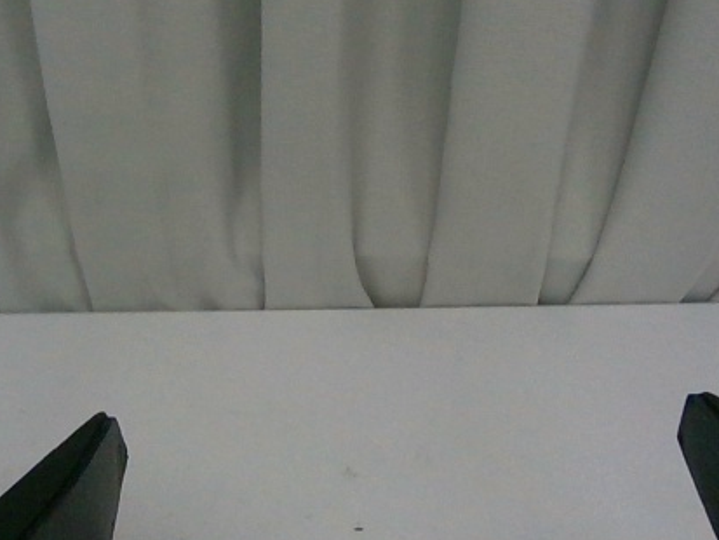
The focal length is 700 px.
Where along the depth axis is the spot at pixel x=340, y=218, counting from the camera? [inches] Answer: 18.9 inches
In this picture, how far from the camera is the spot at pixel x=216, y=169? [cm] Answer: 45.7 centimeters
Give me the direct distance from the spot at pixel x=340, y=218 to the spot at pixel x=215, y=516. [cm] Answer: 20.8 centimeters
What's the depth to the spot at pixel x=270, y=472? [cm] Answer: 42.6 centimeters
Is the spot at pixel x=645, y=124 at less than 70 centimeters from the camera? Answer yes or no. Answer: Yes
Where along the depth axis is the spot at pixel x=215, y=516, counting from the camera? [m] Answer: 0.396 meters
